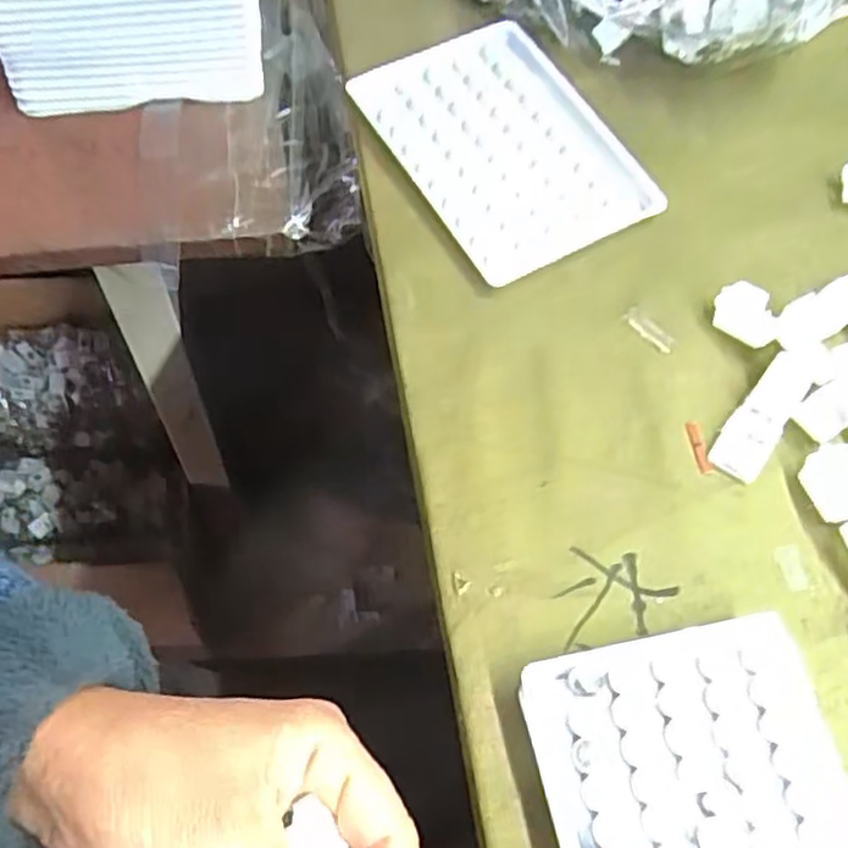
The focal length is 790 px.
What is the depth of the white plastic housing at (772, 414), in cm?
31.5
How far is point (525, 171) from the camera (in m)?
0.358
